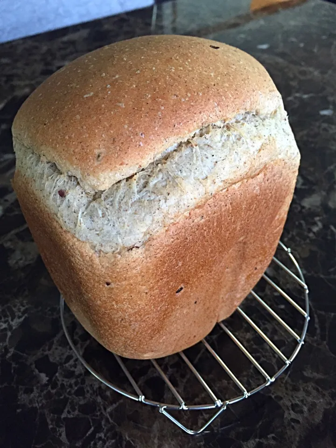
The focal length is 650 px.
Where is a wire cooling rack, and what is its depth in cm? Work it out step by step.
Pixel: (226, 360)
Opposite edges: (118, 391), (308, 313)
Size in the image = sqrt((308 - 118)^2 + (391 - 313)^2) = 205 px
Real size ≈ 13.3 cm
Depth = focal length * real size / size in the image = 650 * 13.3 / 205 = 42.2 cm
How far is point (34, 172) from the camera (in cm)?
35.5
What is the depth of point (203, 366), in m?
0.415
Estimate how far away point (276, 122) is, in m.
0.381
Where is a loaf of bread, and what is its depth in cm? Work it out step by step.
Pixel: (154, 187)
Opposite edges: (138, 357), (171, 35)
Size in the image = sqrt((171 - 138)^2 + (357 - 35)^2) = 324 px
Real size ≈ 17.6 cm
Depth = focal length * real size / size in the image = 650 * 17.6 / 324 = 35.3 cm
